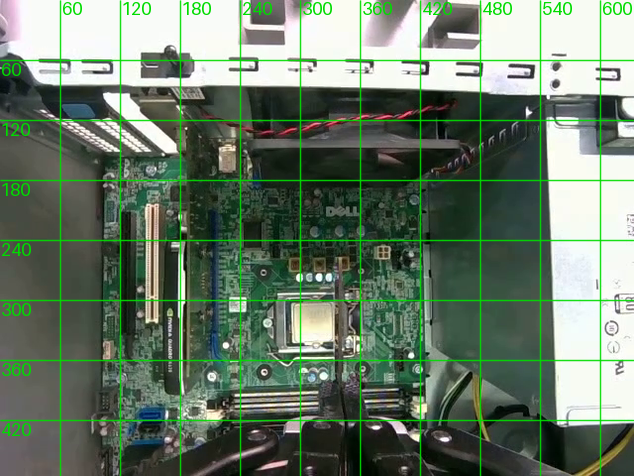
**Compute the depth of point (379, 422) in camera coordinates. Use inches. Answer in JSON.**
{"value_in": 5}

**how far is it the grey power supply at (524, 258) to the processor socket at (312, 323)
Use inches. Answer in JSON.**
{"value_in": 6}

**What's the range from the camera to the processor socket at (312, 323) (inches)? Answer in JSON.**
{"value_in": 12}

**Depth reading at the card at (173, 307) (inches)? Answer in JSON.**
{"value_in": 9}

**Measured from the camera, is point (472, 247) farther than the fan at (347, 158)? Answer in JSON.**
{"value": true}

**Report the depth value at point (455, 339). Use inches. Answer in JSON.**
{"value_in": 11}

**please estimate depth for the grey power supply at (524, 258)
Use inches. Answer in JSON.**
{"value_in": 7}

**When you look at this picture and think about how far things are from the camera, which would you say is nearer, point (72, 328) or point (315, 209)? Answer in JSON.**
{"value": "point (72, 328)"}

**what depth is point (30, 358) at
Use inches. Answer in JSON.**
{"value_in": 8}

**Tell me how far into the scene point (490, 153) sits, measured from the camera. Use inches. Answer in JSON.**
{"value_in": 9}

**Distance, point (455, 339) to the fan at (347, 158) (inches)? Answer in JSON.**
{"value_in": 6}

